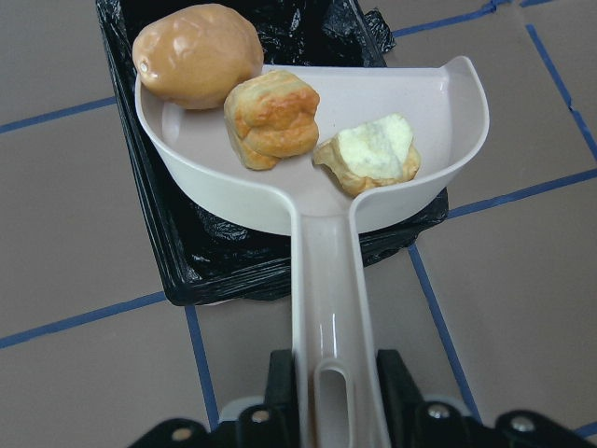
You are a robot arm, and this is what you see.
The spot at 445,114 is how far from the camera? Roughly 0.285 m.
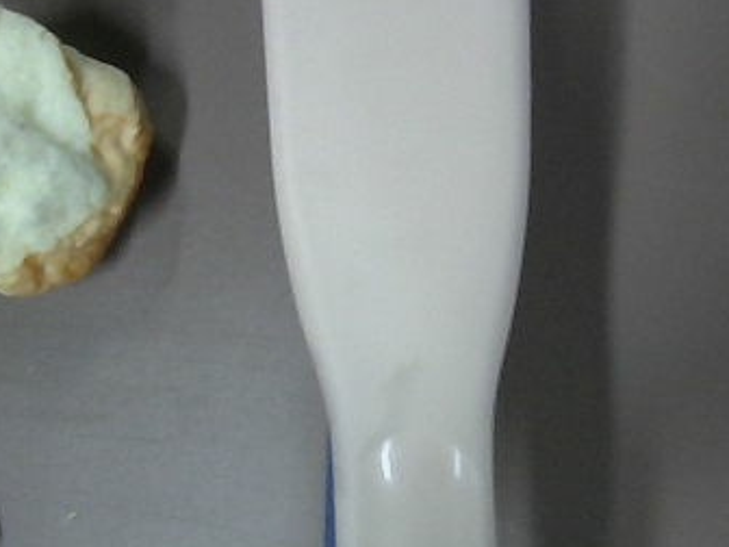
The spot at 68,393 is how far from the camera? Roughly 0.232 m.
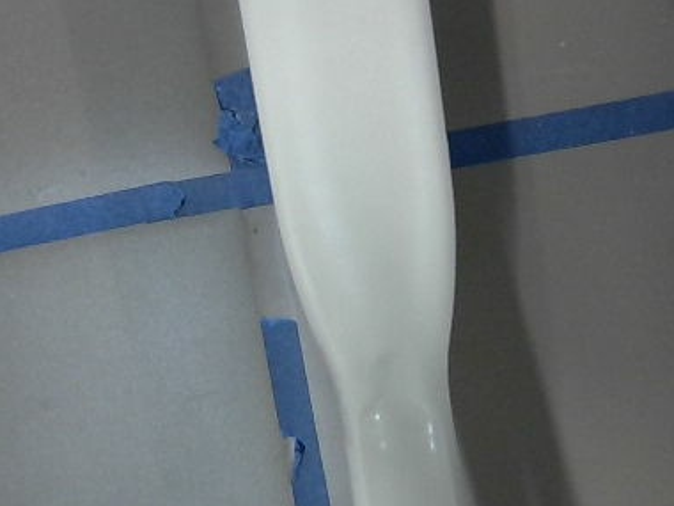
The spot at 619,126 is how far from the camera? Roughly 0.216 m.
